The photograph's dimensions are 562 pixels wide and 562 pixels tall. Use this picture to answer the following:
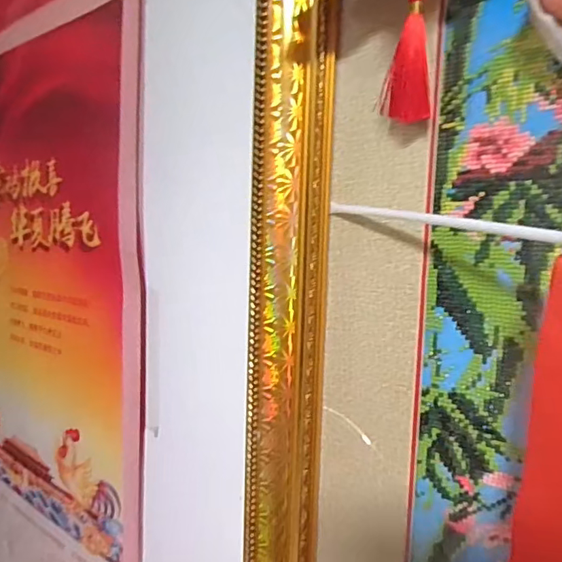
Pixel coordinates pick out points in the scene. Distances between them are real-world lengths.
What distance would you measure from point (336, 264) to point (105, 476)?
377 mm

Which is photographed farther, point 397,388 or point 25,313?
point 25,313

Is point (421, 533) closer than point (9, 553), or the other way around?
point (421, 533)

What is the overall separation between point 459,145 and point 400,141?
3.4 centimetres

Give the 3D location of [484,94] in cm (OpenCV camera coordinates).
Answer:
(11.3, -10.6, 28.7)

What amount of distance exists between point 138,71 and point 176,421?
348 millimetres

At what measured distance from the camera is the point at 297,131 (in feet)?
1.115

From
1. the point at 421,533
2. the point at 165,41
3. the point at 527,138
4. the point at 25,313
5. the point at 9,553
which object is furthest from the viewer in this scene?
the point at 9,553

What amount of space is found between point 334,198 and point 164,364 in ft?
0.814

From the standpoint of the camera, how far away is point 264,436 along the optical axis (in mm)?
371

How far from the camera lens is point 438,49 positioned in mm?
296

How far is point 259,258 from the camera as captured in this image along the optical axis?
358 millimetres

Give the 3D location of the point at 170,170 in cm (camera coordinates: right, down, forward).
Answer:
(-11.3, -11.2, 47.9)

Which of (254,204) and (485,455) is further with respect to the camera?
(254,204)

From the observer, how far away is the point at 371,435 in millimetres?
338

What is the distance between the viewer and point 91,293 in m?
0.521

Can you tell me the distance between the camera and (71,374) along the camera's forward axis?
54.8 centimetres

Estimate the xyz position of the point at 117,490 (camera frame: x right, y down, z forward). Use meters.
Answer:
(-0.182, 0.232, 0.519)

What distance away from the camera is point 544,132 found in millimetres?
273

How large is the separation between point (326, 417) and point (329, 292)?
0.301ft

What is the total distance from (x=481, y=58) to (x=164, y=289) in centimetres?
33.0

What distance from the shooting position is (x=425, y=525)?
0.325m

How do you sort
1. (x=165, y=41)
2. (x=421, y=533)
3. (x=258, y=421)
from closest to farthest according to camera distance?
(x=421, y=533) < (x=258, y=421) < (x=165, y=41)
